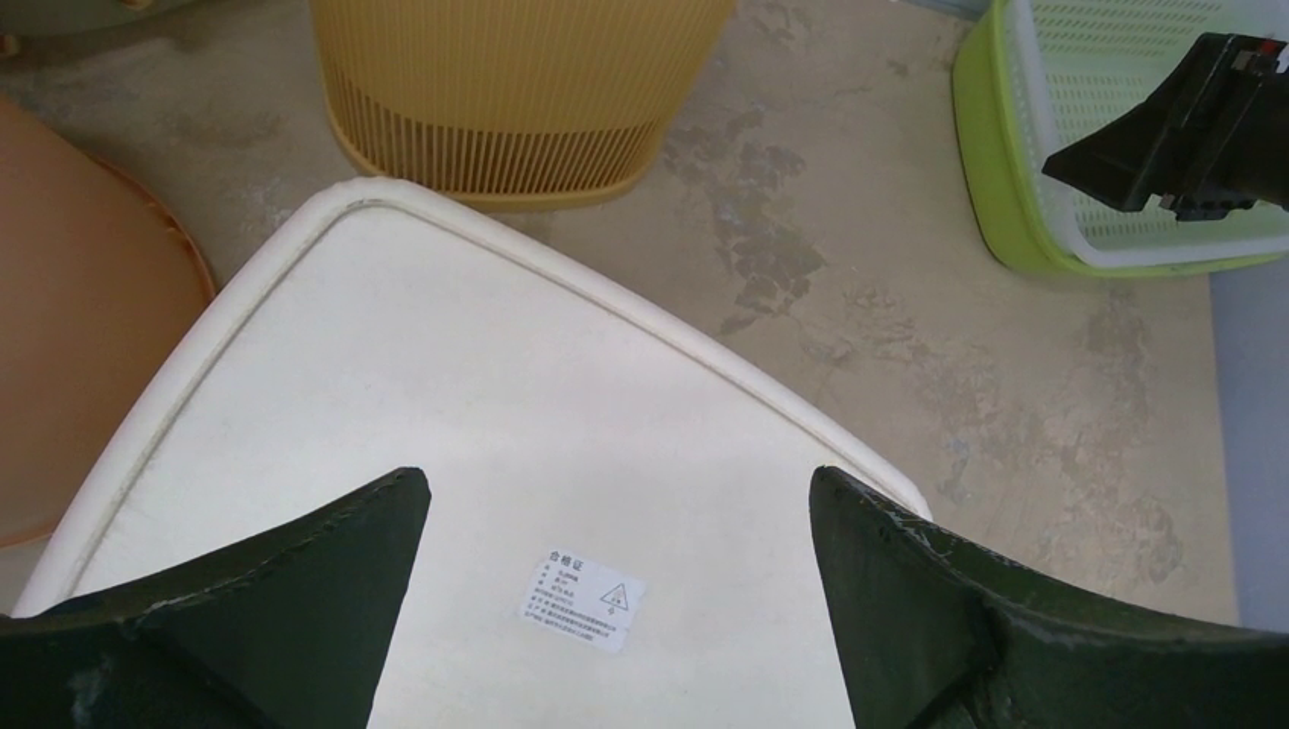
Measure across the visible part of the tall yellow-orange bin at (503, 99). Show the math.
True size: about 21.7 cm
Edges: (329, 104), (680, 104)
Apparent size = 680 - 329 = 351 px
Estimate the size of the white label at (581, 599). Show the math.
True size: about 4.5 cm
Edges: (532, 580), (631, 619)
Apparent size = sqrt((631 - 532)^2 + (619 - 580)^2) = 106 px
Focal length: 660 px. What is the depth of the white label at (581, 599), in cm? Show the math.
Distance from the camera = focal length * true size / apparent size = 660 * 4.5 / 106 = 28.0 cm
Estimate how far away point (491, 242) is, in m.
0.274
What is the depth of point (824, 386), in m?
0.539
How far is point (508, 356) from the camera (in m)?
0.271
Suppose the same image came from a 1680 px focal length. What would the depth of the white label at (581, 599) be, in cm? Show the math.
Distance from the camera = focal length * true size / apparent size = 1680 * 4.5 / 106 = 71.3 cm
